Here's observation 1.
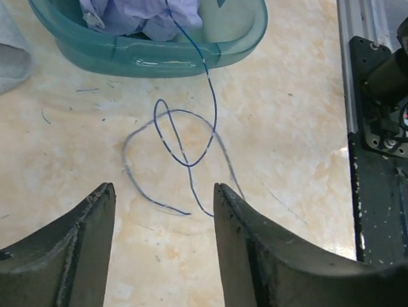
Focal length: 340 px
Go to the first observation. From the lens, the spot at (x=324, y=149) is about 44.8 cm away.
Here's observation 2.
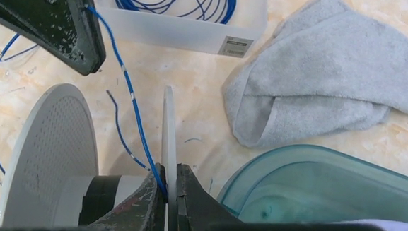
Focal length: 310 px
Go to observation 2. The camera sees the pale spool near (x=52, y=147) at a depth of 15.0 cm.
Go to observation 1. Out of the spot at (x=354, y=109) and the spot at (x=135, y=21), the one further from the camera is the spot at (x=354, y=109).
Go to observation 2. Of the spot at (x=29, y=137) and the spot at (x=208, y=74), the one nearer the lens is the spot at (x=29, y=137).
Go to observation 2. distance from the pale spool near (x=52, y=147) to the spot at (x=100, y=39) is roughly 6.0 cm
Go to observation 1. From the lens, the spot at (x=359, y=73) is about 52.3 cm away.
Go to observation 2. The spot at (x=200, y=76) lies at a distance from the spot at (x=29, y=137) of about 23.8 cm.
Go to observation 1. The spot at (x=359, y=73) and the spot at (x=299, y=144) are 17.4 cm apart.
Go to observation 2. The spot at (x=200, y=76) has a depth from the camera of 34.9 cm.
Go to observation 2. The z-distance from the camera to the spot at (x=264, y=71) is 33.7 cm.
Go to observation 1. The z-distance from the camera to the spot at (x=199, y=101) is 40.6 cm.
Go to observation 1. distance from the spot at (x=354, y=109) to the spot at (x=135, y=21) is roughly 32.5 cm
